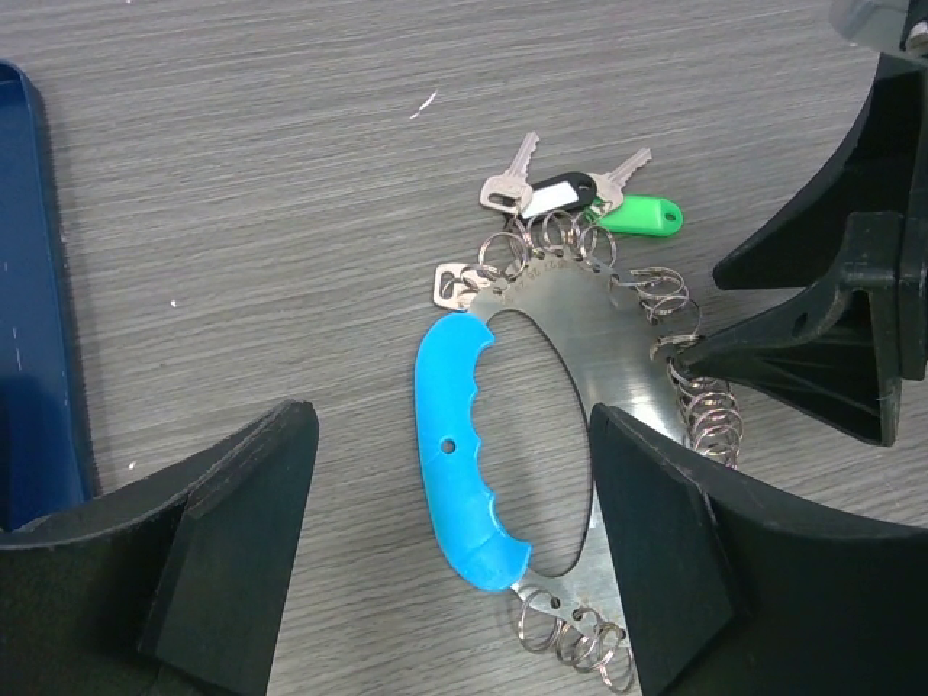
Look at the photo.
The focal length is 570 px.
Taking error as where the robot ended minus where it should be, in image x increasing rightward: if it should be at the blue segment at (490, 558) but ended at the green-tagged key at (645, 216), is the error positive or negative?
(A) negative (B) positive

B

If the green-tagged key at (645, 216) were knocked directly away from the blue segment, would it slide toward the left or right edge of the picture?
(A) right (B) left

A

